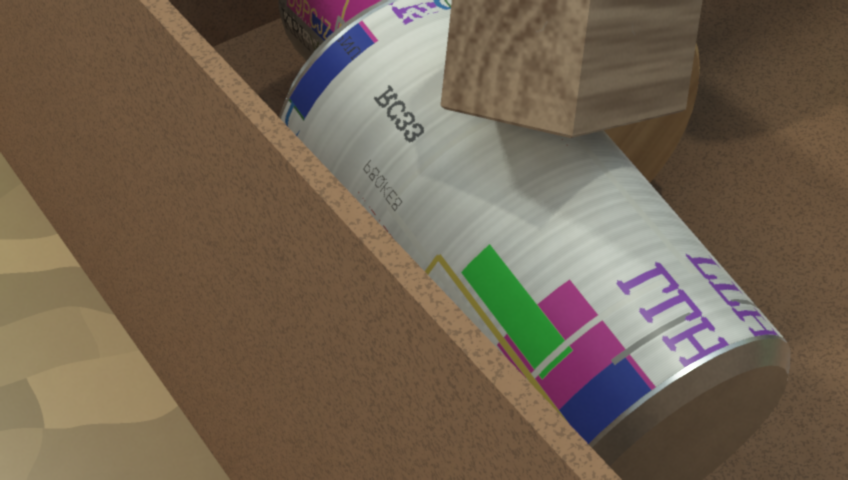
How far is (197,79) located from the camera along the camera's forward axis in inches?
10.46

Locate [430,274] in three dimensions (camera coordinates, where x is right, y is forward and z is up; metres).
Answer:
(0.001, 0.333, -0.007)

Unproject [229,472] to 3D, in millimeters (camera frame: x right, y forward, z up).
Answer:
(-51, 406, -61)

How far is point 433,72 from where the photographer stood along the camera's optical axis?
0.345 metres

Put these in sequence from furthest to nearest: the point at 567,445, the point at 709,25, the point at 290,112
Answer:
1. the point at 709,25
2. the point at 290,112
3. the point at 567,445

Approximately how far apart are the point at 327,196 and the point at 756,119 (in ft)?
0.945

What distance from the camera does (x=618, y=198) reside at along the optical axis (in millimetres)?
330

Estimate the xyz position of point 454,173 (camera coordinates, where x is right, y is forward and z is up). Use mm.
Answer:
(7, 333, 14)

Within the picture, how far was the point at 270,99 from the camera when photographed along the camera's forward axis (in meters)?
0.520

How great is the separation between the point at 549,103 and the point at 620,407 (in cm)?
6.2

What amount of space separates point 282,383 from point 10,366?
0.164m

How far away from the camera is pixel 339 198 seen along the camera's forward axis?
0.767ft

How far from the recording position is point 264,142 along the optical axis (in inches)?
9.75

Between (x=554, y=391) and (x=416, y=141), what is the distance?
0.214 feet

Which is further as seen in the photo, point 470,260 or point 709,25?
point 709,25

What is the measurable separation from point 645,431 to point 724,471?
100mm

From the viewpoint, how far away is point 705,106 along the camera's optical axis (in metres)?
0.500

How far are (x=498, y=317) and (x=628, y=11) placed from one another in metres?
0.069

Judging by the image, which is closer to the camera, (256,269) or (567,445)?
(567,445)

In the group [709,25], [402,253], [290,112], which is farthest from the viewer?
[709,25]

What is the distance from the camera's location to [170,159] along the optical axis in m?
0.309

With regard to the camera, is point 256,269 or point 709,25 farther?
point 709,25

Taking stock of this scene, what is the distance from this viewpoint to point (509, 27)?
0.313 metres
